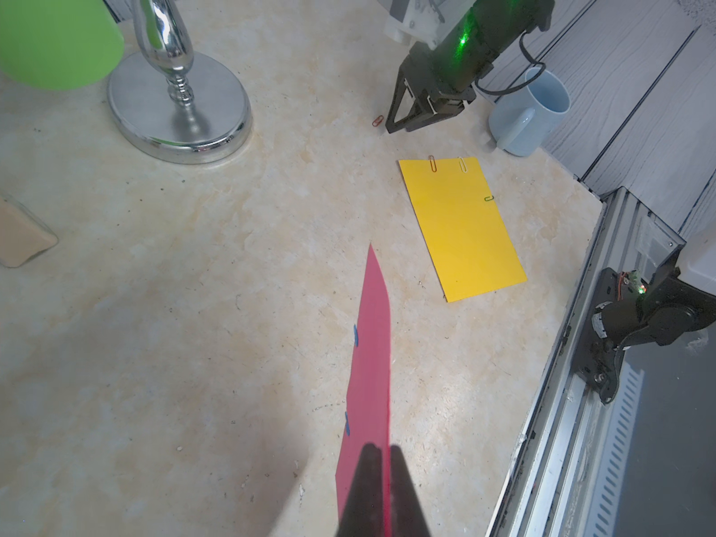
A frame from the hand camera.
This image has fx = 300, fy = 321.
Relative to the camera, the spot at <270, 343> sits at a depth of 31.4 centimeters.
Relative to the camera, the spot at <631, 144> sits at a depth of 55.5 centimeters.
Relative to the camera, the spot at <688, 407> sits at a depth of 42.8 centimeters.
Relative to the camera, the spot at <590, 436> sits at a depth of 36.8 centimeters.
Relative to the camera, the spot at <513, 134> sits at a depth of 48.6 centimeters.
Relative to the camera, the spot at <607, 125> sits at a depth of 56.0 centimeters.
